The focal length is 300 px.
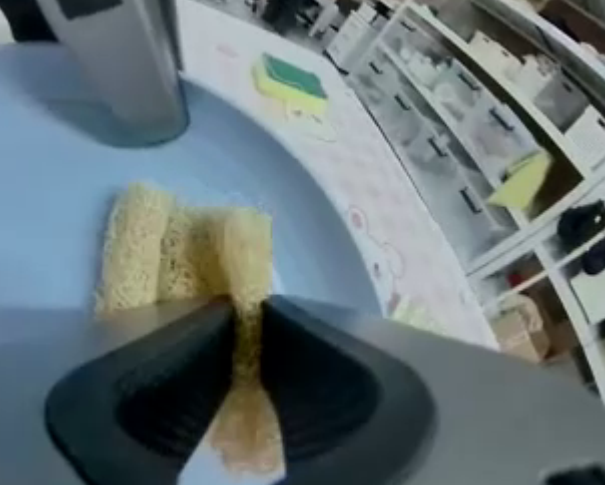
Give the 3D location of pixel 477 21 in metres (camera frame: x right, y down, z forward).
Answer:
(1.587, -1.723, 1.979)

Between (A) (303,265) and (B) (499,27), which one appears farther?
(B) (499,27)

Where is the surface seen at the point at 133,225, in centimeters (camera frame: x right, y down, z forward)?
(-6.7, -0.4, 11.0)

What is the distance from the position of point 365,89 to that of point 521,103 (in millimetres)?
1247

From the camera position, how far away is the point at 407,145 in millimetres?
2083

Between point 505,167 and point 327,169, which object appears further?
point 505,167

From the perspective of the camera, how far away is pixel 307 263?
5.93 inches

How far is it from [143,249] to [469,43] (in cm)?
255.5

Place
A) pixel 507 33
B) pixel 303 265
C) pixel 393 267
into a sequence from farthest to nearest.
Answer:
pixel 507 33
pixel 393 267
pixel 303 265

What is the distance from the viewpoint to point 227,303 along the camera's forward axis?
0.106 meters

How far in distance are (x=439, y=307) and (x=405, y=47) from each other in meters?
2.431

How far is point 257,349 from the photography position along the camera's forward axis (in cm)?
11.1

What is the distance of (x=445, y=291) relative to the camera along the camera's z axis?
12.81 inches

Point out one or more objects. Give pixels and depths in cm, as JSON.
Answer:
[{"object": "yellow sponge", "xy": [173, 245], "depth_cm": 11.9}]

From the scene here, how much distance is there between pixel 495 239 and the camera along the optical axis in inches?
64.17

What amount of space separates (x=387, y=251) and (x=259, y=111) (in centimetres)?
19.4

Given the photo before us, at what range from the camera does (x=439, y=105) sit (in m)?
1.865

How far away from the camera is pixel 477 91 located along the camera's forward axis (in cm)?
165.3
